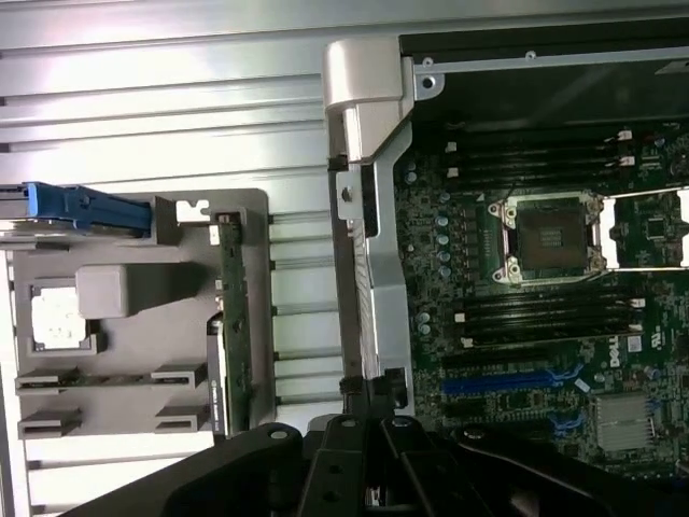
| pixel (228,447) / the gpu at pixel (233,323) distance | 21.5cm |
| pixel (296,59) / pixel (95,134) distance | 18.7cm |
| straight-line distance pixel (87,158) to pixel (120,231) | 12.3cm |
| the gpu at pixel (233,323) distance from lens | 30.2cm |
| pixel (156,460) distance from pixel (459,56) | 38.9cm |
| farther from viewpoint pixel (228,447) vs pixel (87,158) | pixel (87,158) |
